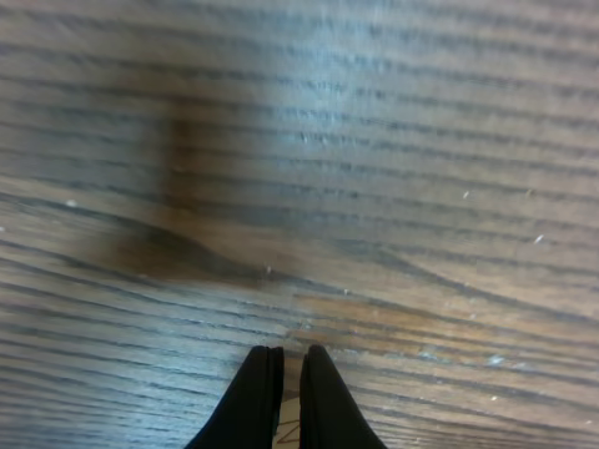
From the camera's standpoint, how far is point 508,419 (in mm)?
143

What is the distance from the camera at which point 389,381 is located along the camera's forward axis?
0.131 metres

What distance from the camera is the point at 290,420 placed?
12.7 centimetres

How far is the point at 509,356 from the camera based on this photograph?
0.449ft

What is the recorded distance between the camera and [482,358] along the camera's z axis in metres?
0.135

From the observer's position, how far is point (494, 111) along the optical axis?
0.117 m

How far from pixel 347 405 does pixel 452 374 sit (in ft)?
0.270

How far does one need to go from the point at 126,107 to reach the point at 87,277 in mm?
46

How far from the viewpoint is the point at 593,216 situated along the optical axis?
0.130 metres

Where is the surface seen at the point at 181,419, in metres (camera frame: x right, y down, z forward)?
(-0.036, 0.059, 0.120)

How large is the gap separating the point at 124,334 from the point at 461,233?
0.102m

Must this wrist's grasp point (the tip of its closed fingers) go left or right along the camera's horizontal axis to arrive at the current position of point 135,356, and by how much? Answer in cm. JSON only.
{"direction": "left", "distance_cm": 4.1}

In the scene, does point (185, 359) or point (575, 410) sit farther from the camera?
point (575, 410)

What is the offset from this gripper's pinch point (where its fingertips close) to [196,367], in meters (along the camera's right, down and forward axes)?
(-0.024, 0.008, 0.023)

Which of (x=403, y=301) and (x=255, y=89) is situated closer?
(x=255, y=89)

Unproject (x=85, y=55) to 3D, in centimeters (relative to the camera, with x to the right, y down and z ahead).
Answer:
(-5.2, -4.1, 9.5)

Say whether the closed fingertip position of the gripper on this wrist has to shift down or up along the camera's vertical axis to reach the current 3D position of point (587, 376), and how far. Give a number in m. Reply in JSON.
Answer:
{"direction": "down", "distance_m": 0.019}

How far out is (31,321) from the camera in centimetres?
10.6

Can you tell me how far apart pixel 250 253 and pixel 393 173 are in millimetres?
46

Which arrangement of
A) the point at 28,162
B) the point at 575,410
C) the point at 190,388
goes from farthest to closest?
the point at 575,410 → the point at 190,388 → the point at 28,162

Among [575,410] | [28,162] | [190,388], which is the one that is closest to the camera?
[28,162]

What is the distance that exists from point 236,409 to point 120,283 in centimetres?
6.0

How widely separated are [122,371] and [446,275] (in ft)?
0.327

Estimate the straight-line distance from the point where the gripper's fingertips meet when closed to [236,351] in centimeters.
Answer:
2.7

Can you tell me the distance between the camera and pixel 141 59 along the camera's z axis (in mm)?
97

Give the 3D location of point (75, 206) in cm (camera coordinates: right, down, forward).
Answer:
(-5.8, -0.5, 10.2)
